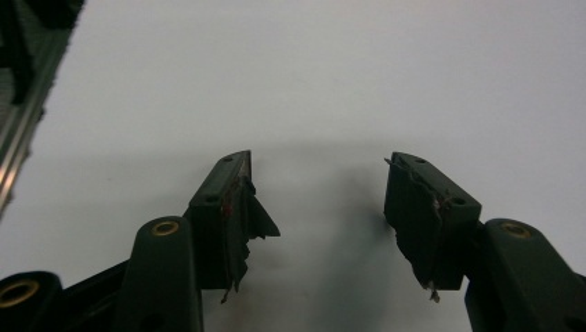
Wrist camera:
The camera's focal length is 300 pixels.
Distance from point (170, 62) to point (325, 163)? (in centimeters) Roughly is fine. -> I'd say 10 cm.
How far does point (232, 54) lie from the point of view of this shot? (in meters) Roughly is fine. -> The depth is 0.17 m.
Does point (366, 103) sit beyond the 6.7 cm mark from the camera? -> Yes
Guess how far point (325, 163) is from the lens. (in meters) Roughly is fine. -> Roughly 0.15 m.
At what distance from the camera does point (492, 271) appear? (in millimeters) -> I'd say 62 mm.
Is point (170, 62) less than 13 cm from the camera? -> No
